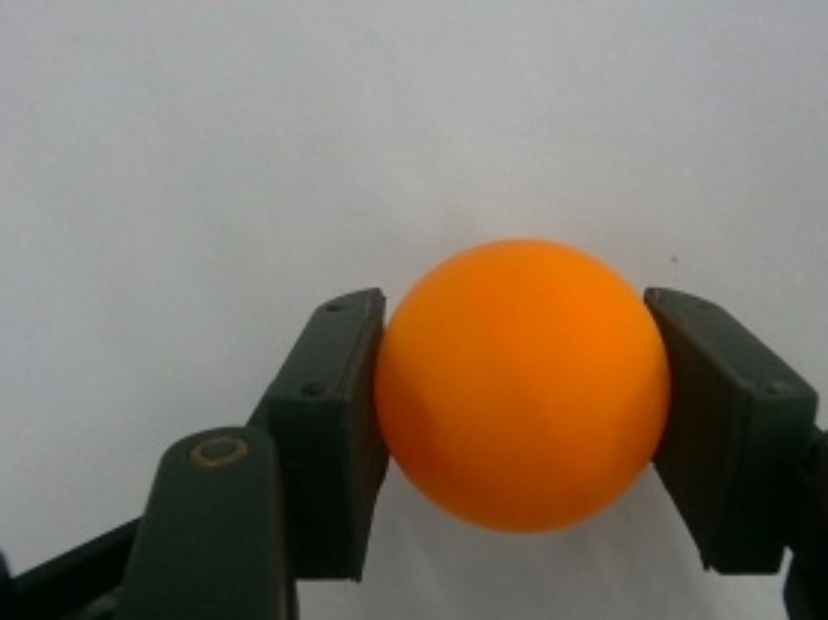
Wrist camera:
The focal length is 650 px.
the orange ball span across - 4.1 cm
